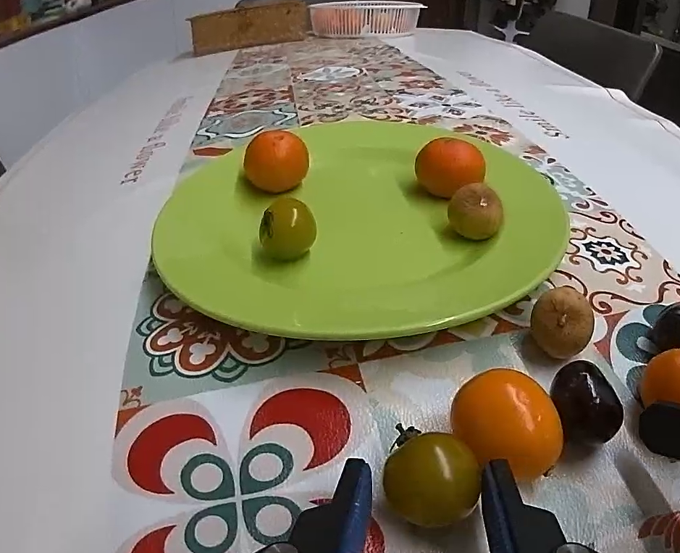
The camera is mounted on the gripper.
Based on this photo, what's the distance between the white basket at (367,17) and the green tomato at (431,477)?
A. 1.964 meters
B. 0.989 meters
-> B. 0.989 meters
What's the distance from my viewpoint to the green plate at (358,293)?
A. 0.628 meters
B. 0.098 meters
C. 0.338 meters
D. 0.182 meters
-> D. 0.182 meters
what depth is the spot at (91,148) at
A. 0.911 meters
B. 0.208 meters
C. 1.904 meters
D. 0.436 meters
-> D. 0.436 meters
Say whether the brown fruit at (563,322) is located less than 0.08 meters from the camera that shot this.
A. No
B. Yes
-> A. No
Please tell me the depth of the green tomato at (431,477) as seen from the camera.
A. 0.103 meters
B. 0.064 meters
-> A. 0.103 meters
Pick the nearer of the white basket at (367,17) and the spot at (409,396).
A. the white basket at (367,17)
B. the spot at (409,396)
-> B. the spot at (409,396)
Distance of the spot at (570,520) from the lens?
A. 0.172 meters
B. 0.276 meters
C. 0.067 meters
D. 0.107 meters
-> D. 0.107 meters
